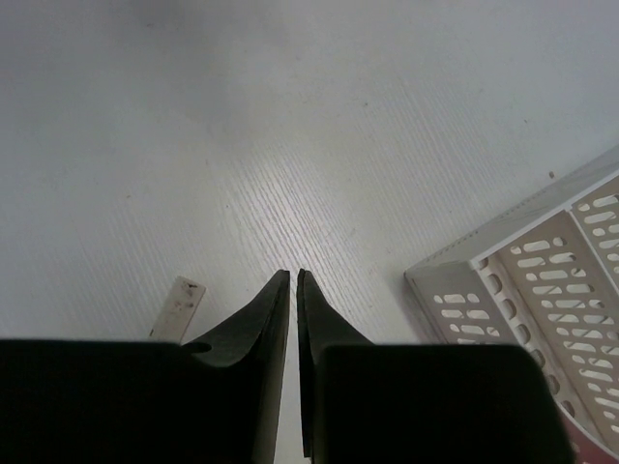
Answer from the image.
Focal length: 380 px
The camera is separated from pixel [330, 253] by 29.7cm.
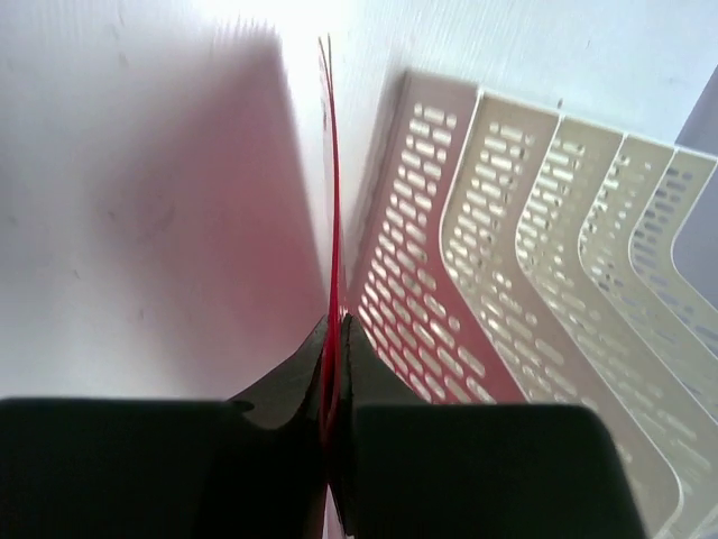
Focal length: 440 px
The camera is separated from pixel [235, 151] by 31.7cm.
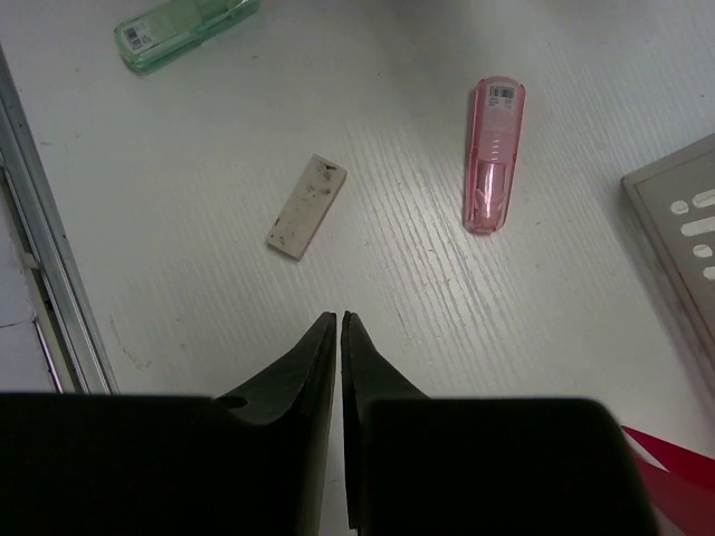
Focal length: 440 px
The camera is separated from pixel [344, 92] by 24.7cm.
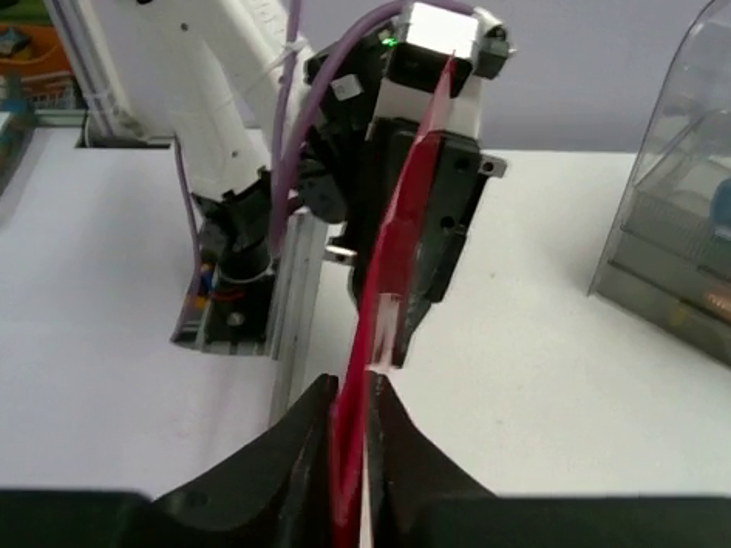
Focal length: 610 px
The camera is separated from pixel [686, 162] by 57.9cm.
